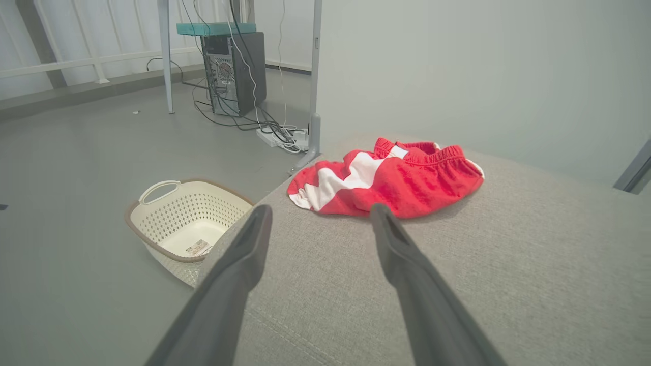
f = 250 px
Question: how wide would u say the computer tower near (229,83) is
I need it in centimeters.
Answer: 37 centimeters

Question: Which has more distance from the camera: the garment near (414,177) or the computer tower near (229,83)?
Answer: the computer tower

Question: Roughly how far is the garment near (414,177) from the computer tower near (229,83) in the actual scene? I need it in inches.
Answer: 60 inches

